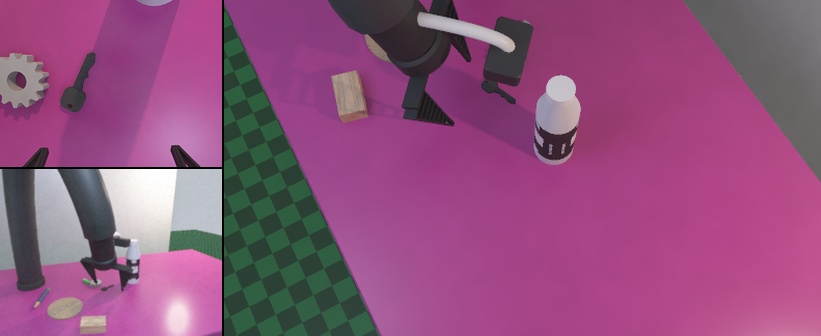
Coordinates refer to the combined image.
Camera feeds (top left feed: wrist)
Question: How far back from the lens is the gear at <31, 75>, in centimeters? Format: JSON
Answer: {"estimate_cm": 13.4}

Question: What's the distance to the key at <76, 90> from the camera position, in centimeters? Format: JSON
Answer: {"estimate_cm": 14.2}

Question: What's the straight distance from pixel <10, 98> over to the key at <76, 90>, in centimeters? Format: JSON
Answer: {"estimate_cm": 5.0}

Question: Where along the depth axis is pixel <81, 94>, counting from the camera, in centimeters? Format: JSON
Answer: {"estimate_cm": 14.2}

